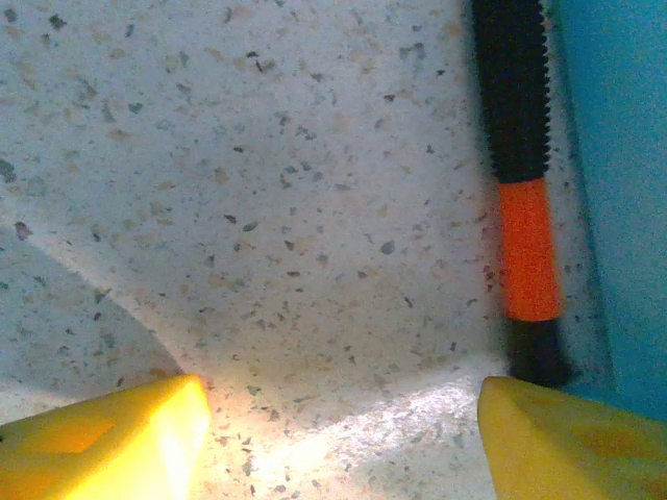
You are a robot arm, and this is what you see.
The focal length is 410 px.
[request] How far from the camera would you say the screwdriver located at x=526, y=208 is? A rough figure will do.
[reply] 4 inches
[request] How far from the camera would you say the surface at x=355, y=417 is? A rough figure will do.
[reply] 4 inches
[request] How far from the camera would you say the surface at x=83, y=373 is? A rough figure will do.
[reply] 3 inches
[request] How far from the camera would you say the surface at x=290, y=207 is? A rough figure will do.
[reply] 4 inches
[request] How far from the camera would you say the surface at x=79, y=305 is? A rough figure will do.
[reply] 3 inches
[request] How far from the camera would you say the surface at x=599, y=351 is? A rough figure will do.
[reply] 4 inches
